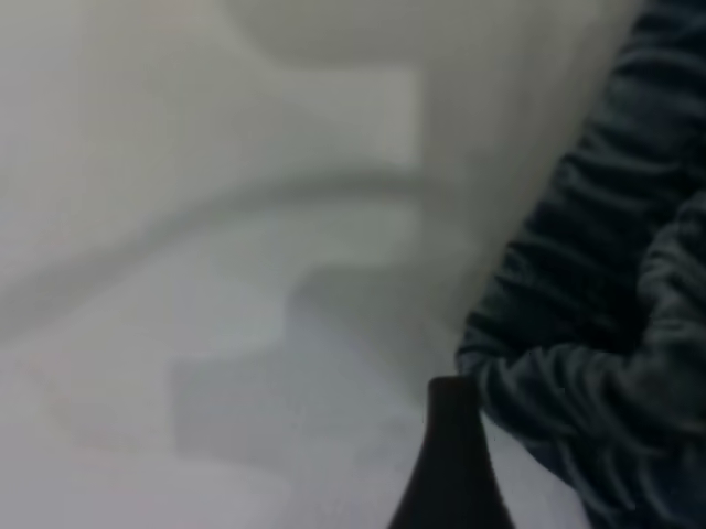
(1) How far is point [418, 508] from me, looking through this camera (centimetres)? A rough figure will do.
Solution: About 8cm from the camera.
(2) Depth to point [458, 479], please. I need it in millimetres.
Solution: The depth is 91mm.
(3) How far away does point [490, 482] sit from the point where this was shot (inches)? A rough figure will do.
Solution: Depth: 4in.
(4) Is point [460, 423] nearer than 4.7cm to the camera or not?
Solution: no
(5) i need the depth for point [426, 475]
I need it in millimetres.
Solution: Roughly 93mm from the viewpoint.
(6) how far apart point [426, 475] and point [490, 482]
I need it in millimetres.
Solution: Around 9mm.
